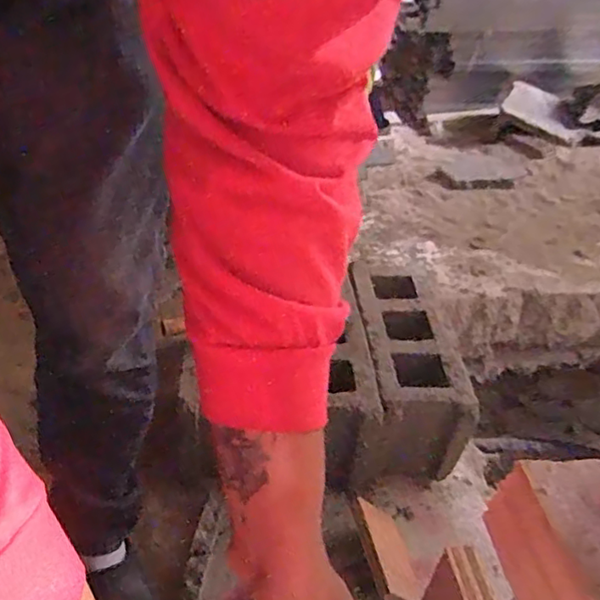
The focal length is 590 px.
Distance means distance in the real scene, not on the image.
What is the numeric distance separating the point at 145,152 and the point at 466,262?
1.279 m

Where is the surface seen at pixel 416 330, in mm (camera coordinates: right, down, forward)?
(197, 60, 1085)

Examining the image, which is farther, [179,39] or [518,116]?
[518,116]

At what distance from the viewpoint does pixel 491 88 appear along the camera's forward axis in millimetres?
2316

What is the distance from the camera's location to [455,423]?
36.65 inches

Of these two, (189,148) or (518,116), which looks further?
(518,116)

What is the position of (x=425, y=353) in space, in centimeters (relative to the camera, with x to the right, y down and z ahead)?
(20.3, 9.5, 102.8)

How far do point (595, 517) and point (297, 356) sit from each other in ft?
0.504

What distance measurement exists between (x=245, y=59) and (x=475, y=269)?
1.404 meters

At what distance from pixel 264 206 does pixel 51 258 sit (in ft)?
0.820

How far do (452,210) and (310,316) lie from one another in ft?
5.244

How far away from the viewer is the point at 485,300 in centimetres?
155.6

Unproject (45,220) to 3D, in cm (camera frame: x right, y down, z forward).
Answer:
(-20.3, -6.4, 45.8)

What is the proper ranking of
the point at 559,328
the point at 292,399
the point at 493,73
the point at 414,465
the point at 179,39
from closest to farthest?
1. the point at 179,39
2. the point at 292,399
3. the point at 414,465
4. the point at 559,328
5. the point at 493,73

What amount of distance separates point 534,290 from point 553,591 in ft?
4.916

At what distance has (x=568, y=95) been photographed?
2228mm

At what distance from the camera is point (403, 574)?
846mm

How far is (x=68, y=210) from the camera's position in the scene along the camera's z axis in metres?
0.463

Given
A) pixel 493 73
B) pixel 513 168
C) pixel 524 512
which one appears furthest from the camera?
pixel 493 73

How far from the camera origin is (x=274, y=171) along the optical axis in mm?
296

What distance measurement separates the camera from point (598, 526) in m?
0.214

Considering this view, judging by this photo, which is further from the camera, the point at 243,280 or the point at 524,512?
the point at 243,280

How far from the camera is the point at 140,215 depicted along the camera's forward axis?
0.501m
